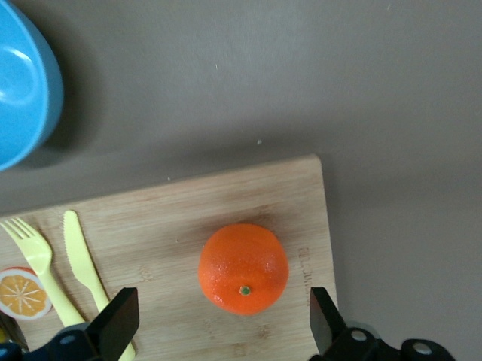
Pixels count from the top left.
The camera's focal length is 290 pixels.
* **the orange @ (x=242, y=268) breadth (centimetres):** 7
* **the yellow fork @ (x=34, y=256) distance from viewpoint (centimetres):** 27
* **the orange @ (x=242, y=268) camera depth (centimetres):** 22
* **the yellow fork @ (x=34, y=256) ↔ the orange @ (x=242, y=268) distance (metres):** 0.20
